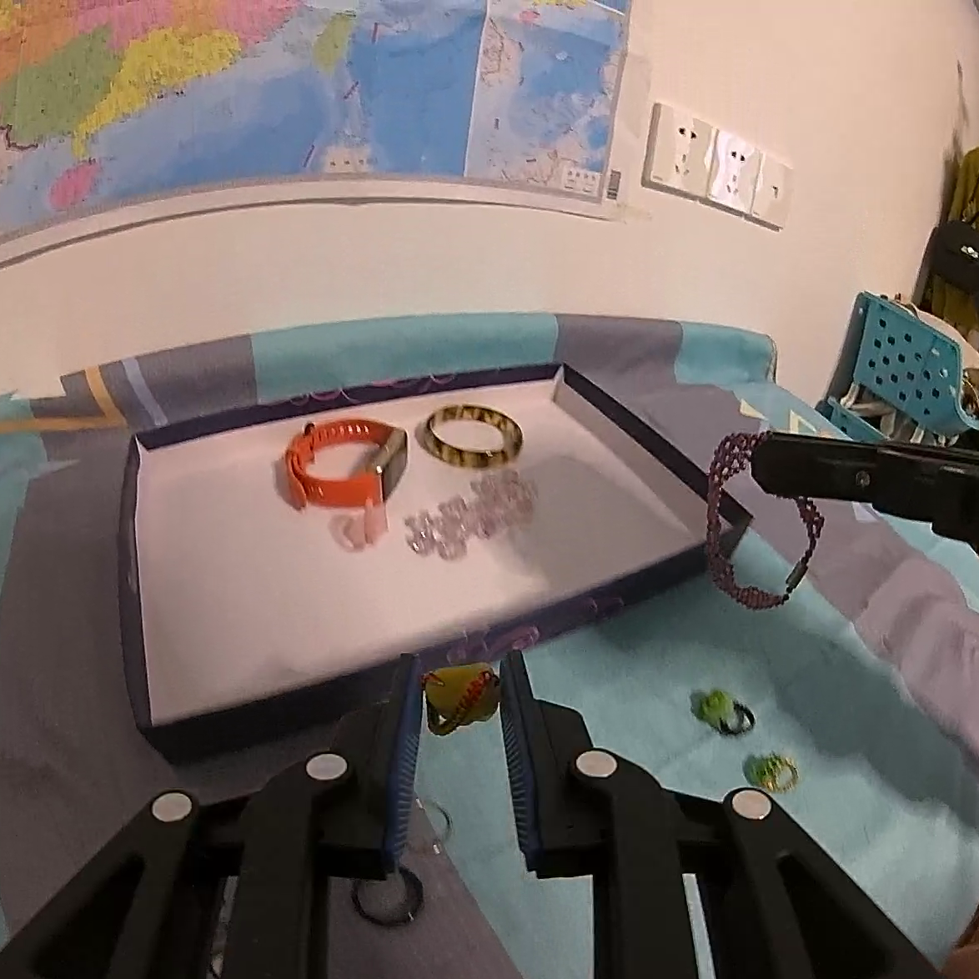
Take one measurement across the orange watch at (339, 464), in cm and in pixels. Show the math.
True size ≈ 6.4 cm
Opposite edges: (285, 464), (406, 464)
Size in the image = 406 − 285 = 121 px
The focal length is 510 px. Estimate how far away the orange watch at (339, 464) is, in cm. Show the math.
Distance = focal length × true size / size in the image = 510 × 6.4 / 121 = 27.0 cm
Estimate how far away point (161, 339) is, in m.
0.30
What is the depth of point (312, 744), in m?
0.17
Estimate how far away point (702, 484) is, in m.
0.28
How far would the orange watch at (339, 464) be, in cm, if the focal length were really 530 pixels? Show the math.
Distance = focal length × true size / size in the image = 530 × 6.4 / 121 = 28.0 cm
